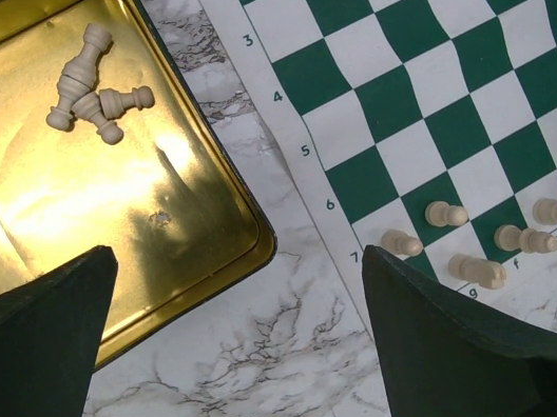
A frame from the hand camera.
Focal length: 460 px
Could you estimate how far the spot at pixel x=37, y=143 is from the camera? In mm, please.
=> around 243 millimeters
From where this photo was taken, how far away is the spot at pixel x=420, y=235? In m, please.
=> around 0.297 meters
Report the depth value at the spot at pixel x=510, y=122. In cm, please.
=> around 30.6 centimeters
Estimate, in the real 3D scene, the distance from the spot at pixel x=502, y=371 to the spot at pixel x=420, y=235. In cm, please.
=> around 23.6 centimeters
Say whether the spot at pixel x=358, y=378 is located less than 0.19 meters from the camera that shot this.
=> no
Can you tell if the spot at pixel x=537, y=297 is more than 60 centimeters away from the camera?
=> no
